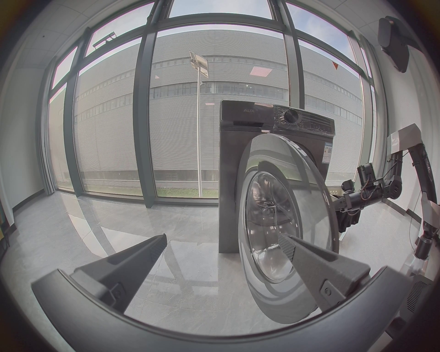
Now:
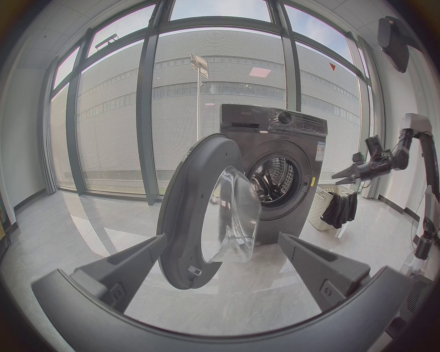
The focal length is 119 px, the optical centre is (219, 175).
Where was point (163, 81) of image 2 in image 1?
[162, 81]
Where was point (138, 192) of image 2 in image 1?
[136, 194]
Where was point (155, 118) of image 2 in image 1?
[154, 118]
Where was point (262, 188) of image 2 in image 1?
[263, 191]
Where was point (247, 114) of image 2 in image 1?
[250, 111]
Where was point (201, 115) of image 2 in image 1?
[201, 114]
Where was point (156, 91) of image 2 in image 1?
[155, 91]
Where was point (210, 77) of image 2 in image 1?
[210, 77]
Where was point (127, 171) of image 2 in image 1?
[127, 171]
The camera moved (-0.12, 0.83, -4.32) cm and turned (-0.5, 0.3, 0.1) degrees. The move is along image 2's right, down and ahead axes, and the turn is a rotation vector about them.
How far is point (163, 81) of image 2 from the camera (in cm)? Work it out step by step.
Match in image 1: (162, 81)
Lens distortion: too large to triangulate
Estimated depth ≈ 94.3 cm
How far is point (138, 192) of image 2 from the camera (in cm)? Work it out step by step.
Match in image 1: (136, 194)
Lens distortion: too large to triangulate
Estimated depth ≈ 129.7 cm
